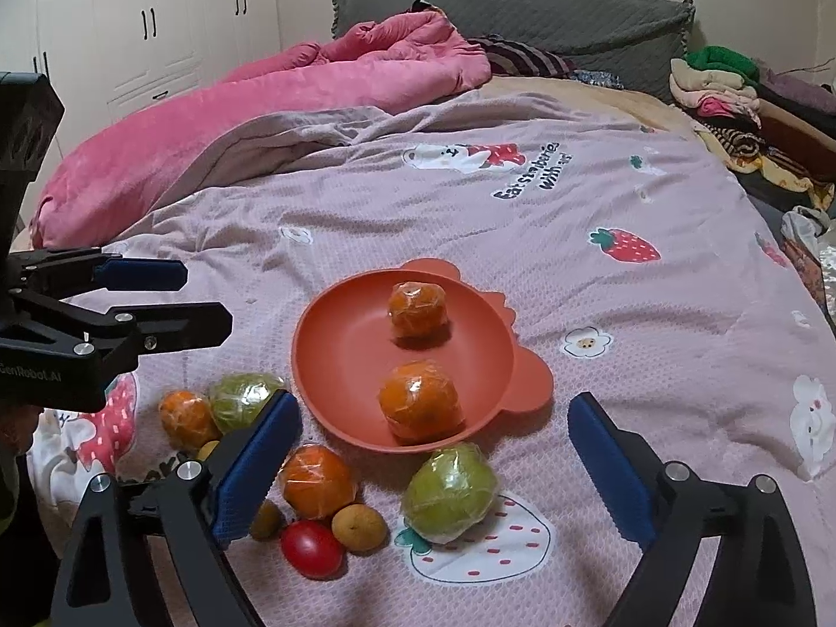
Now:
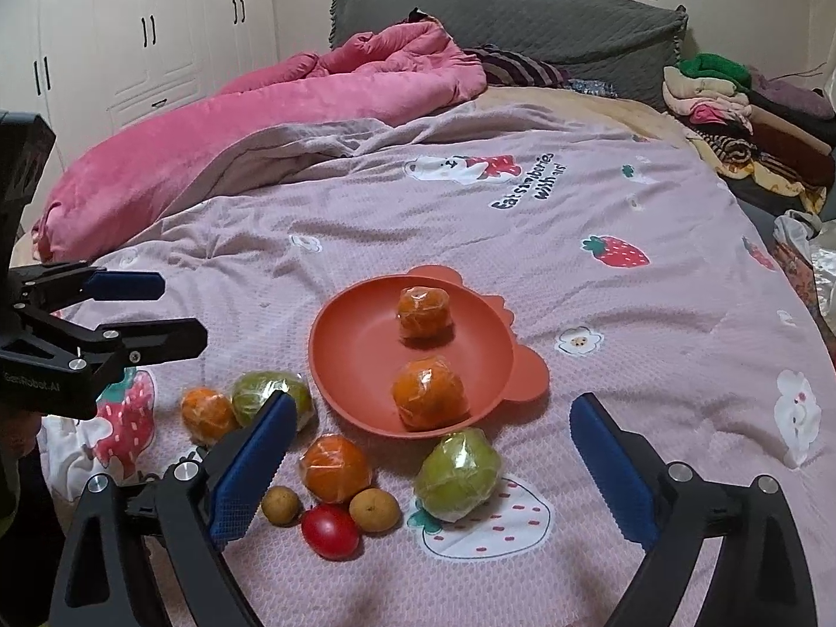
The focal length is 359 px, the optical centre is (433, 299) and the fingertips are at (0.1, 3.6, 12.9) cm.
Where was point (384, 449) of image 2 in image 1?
[370, 461]
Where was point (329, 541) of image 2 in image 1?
[310, 559]
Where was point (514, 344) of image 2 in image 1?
[514, 345]
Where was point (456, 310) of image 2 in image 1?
[452, 307]
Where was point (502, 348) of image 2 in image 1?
[501, 350]
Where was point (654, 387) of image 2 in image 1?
[667, 394]
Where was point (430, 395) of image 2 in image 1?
[419, 404]
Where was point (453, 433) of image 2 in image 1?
[445, 449]
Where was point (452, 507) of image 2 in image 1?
[442, 531]
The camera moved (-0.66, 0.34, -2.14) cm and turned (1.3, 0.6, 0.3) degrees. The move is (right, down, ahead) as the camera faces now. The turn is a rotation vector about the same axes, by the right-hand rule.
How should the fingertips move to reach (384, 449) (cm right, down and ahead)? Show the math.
In image 1: (370, 461)
Lens distortion: too large to triangulate
Depth: about 20.0 cm
Right of the camera: about -2.9 cm
Down from the camera: about 9.0 cm
From the fingertips = (right, down, depth) - fingertips = (-2.9, 9.0, 20.0) - (0.1, 3.6, 12.9) = (-3.0, 5.4, 7.1) cm
If I closed now, would that point be between the fingertips? no
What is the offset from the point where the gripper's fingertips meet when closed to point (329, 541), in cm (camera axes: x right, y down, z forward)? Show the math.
In image 1: (310, 559)
Lens distortion: too large to triangulate
Depth: about 14.7 cm
Right of the camera: about -5.3 cm
Down from the camera: about 12.4 cm
From the fingertips = (right, down, depth) - fingertips = (-5.3, 12.4, 14.7) - (0.1, 3.6, 12.9) = (-5.4, 8.8, 1.8) cm
If I closed now, would that point be between the fingertips? no
